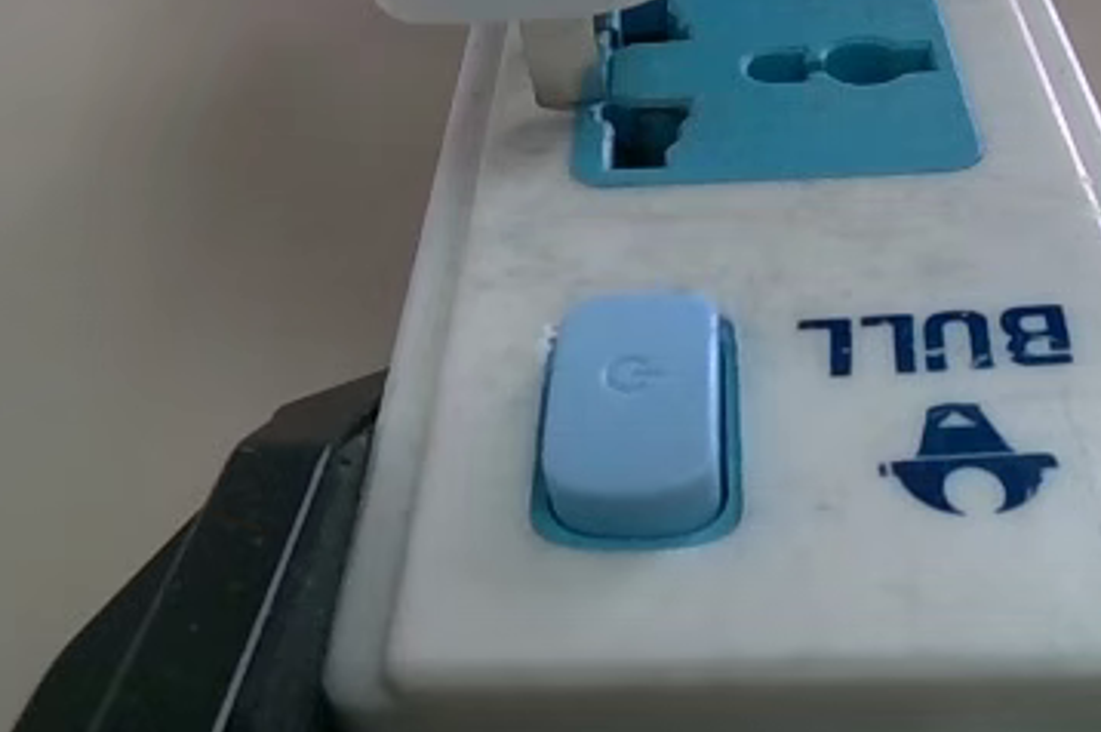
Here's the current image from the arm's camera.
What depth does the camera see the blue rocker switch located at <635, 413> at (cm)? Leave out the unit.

7.4

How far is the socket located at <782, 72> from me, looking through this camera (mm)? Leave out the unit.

110

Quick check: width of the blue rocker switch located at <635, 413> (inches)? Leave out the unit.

0.4

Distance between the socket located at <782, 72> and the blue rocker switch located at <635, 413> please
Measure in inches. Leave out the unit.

1.9

